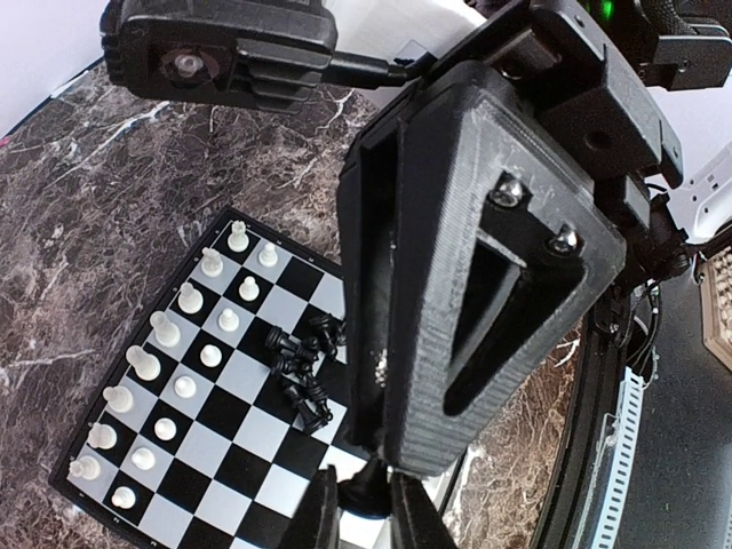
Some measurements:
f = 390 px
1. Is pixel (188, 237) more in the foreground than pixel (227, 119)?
yes
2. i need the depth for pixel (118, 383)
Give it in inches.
about 9.8 in
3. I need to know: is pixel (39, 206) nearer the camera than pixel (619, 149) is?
no
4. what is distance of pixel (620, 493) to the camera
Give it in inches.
about 12.8 in
